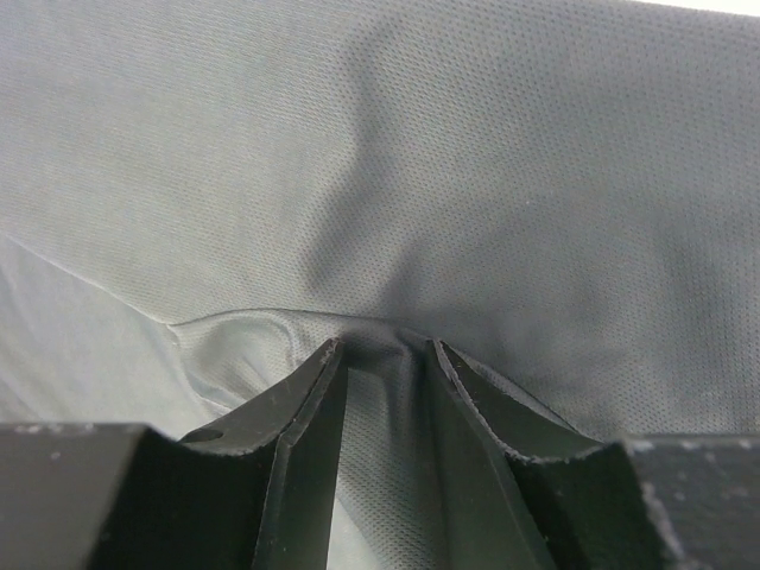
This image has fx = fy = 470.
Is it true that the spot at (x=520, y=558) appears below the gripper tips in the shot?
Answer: yes
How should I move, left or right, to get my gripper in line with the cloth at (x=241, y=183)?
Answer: left
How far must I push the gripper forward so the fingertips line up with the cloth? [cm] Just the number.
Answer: 3.5
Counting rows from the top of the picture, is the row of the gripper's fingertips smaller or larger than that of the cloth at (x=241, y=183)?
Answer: larger
